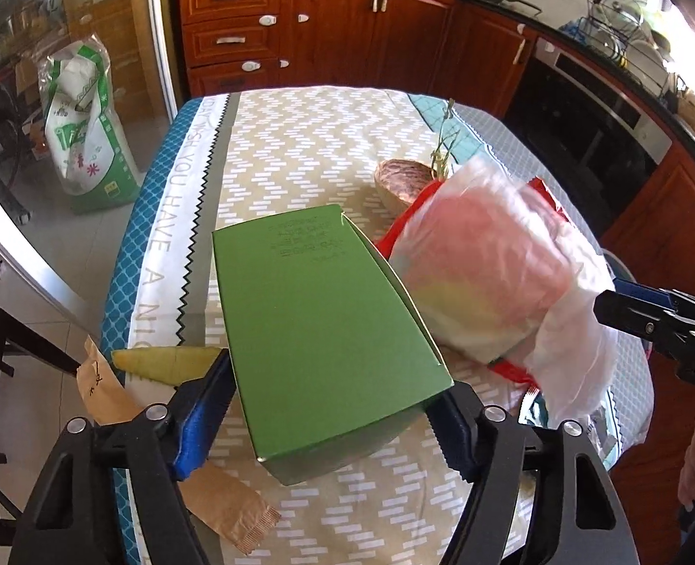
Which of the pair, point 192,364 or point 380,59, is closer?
point 192,364

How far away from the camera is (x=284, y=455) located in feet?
0.223

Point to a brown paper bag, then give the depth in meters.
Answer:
(227, 497), 0.130 meters

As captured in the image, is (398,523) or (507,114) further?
(507,114)

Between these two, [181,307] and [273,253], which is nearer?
[273,253]

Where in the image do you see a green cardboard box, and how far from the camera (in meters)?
(323, 314), 0.096 meters

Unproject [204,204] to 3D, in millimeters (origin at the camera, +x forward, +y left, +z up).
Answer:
(247, 132, 73)

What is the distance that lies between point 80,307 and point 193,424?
1.662 ft

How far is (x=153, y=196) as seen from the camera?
24.0cm

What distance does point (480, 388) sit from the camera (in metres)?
0.193

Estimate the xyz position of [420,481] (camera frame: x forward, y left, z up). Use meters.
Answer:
(0.155, -0.049, -0.126)

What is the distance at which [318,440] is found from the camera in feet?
0.233

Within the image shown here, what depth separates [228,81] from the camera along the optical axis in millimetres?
1024

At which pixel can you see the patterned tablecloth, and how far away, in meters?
(309, 135), 0.321 meters

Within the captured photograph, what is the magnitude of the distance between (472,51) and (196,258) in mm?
1411

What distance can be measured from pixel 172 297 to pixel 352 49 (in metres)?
1.352

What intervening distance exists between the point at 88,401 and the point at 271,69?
1.375 metres

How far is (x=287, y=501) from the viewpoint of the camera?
13.9cm

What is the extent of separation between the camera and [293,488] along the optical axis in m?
0.144

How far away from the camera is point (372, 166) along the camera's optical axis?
305 millimetres
